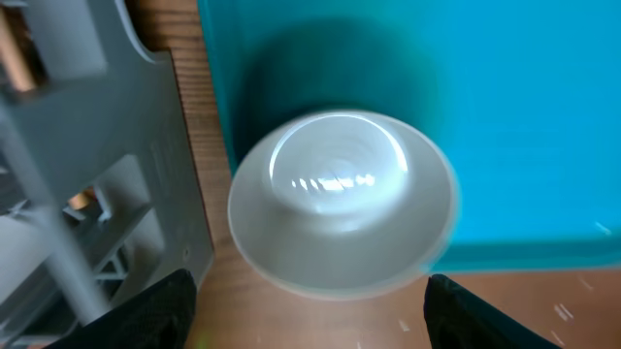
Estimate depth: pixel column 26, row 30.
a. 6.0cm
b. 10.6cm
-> b
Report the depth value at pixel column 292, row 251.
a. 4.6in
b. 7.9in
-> b
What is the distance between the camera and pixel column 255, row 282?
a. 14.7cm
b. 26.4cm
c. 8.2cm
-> b
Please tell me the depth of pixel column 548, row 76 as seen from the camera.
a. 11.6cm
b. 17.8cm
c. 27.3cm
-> b
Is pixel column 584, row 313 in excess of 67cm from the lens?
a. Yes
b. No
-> b
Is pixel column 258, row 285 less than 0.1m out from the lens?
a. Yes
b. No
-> b
